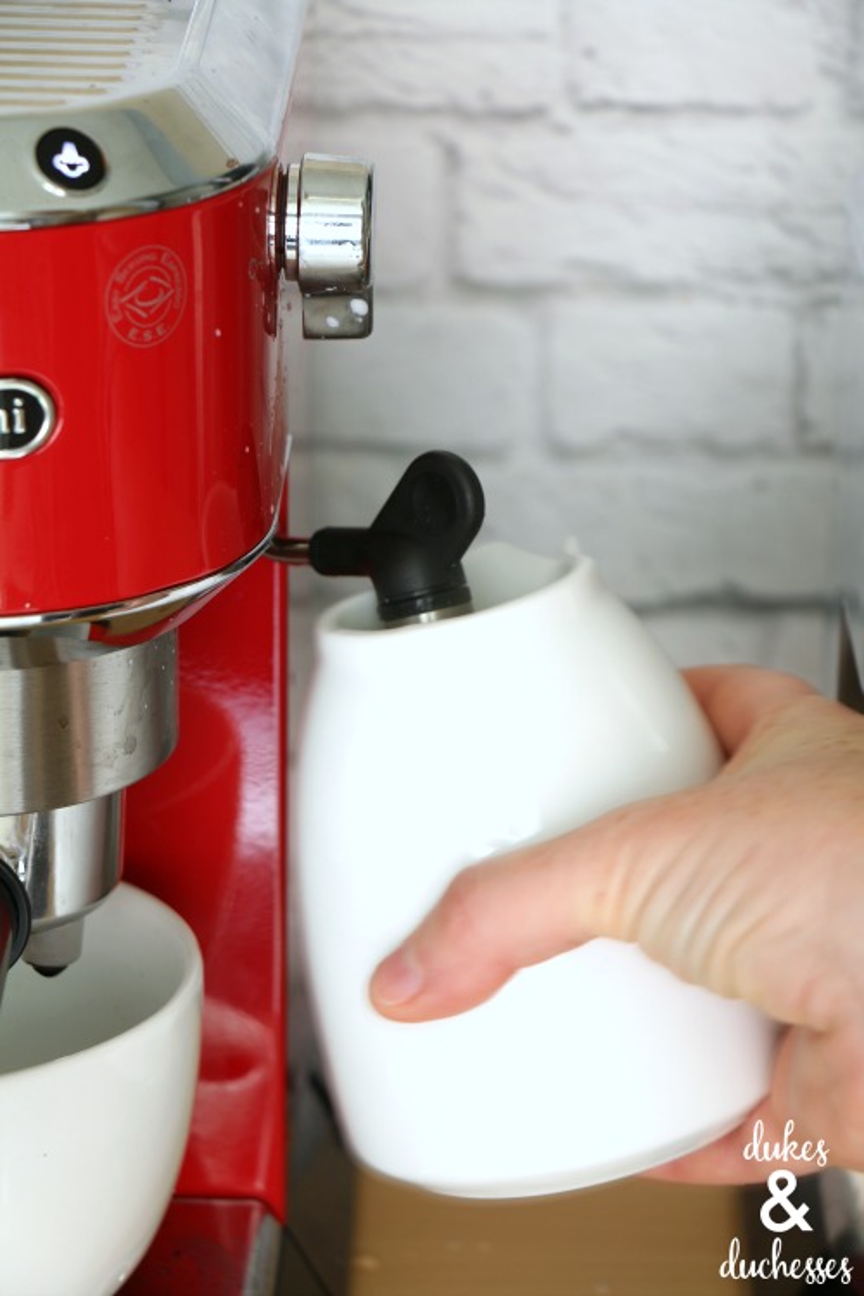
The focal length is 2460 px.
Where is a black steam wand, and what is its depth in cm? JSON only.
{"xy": [406, 543], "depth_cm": 50.7}
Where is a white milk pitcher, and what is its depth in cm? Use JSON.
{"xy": [457, 804], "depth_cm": 49.0}
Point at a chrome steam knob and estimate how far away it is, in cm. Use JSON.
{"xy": [329, 242], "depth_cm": 45.3}
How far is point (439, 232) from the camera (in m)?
0.721
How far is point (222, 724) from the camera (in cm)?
56.2
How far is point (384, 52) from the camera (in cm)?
70.7
